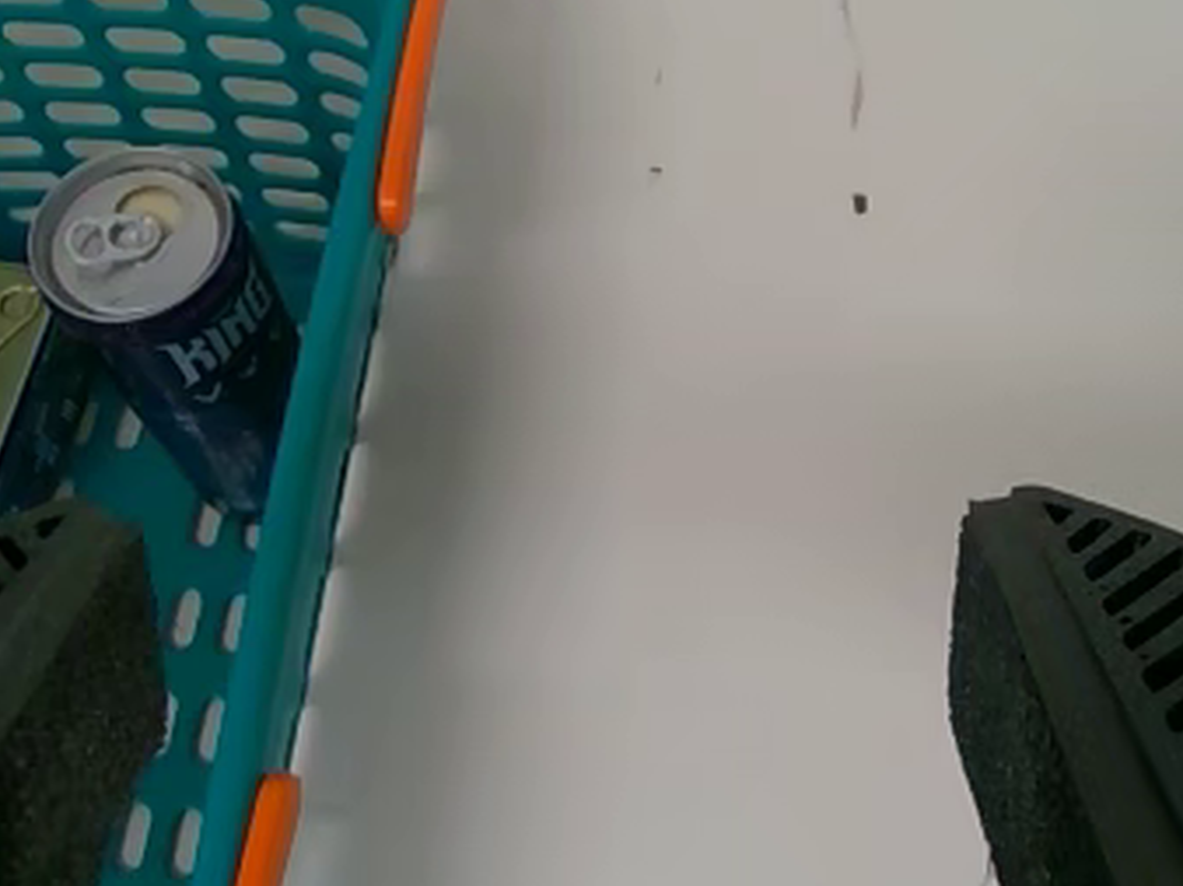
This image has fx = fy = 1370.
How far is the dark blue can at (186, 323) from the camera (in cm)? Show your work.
Real size ≈ 5.0 cm
Opposite edges: (120, 379), (260, 263)
Size in pixels = √((260 - 120)² + (379 - 263)²) = 182 px
Distance from the camera = focal length · real size / size in pixels = 1370 · 5.0 / 182 = 37.6 cm
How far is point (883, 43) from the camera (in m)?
0.407
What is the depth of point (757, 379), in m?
0.362
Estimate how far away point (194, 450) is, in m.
0.433
